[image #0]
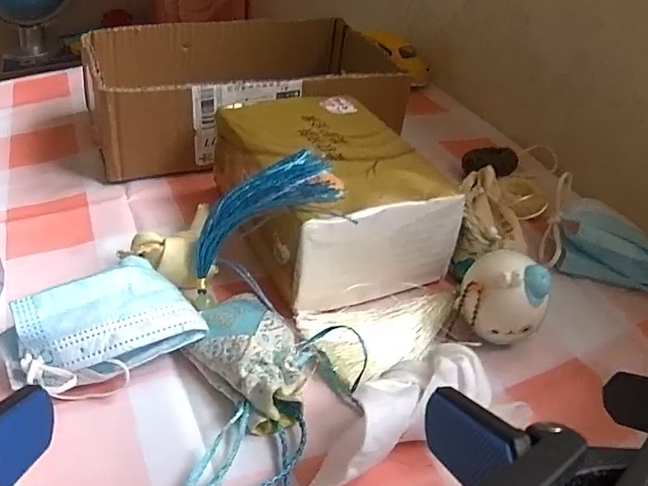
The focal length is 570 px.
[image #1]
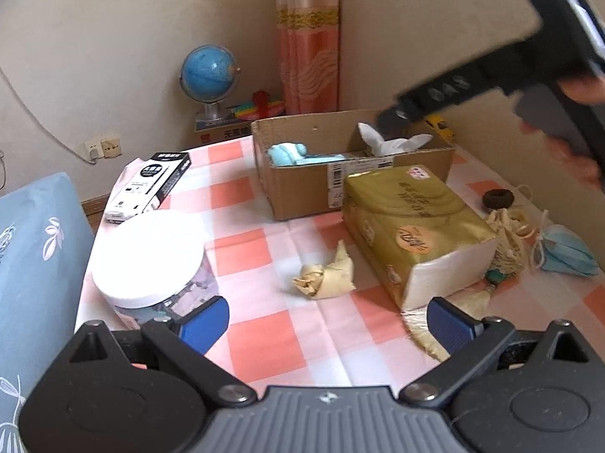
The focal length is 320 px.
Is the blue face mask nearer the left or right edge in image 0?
left
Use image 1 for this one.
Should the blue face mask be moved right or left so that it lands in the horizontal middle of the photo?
left
